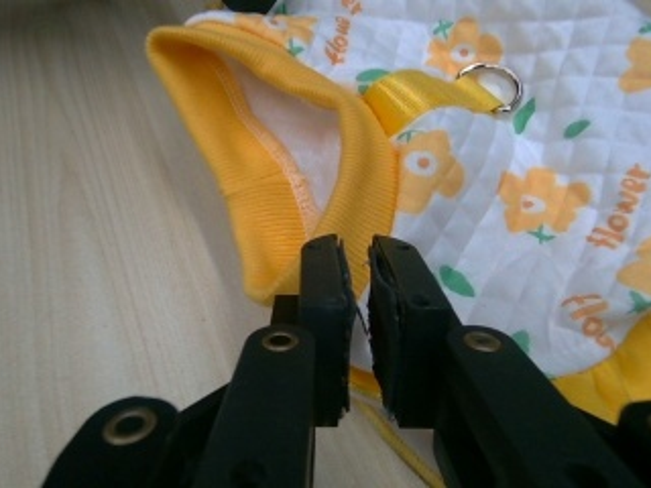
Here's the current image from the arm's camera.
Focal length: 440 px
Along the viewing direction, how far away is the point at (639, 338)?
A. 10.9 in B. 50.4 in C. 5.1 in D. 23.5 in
C.
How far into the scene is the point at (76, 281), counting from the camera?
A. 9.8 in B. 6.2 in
B.
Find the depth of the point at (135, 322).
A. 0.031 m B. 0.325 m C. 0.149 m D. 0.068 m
C.
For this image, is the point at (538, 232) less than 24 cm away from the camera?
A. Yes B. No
A.
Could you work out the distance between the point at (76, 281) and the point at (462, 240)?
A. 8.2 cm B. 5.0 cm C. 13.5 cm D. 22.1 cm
C.
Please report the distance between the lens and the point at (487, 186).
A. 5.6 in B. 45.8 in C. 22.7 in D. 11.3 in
A.
